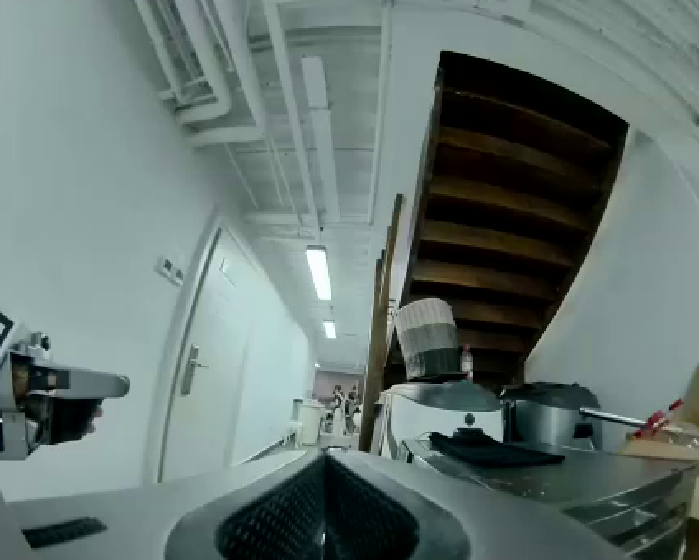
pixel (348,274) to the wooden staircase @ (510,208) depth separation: 1.90 metres
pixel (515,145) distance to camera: 1.26 metres
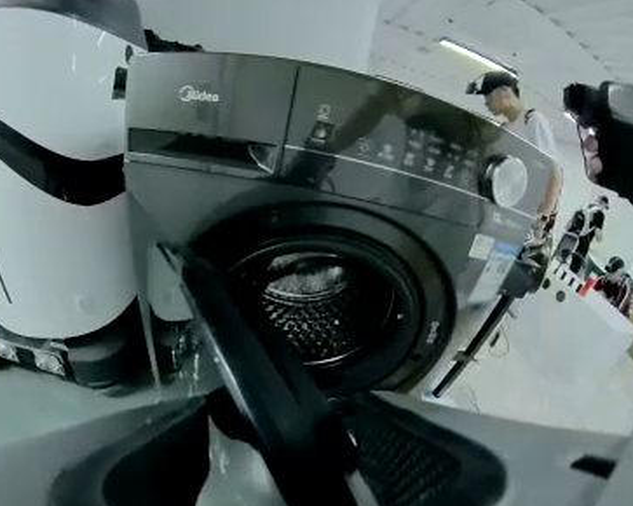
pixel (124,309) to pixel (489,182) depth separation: 0.32 metres
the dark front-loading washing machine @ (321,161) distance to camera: 0.29 metres
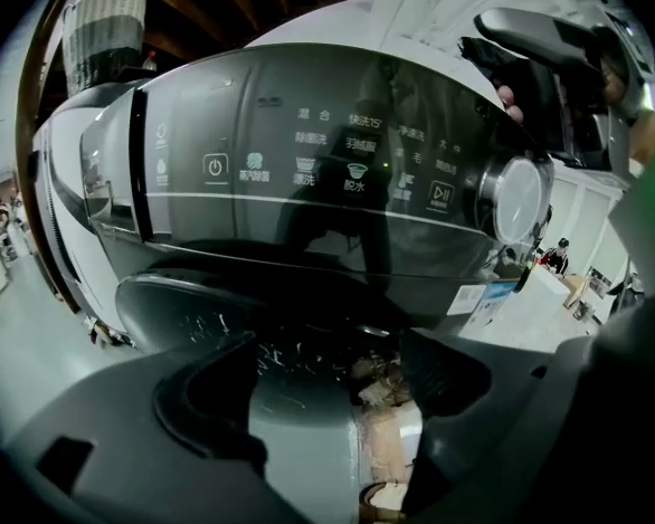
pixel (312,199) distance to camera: 0.09 metres
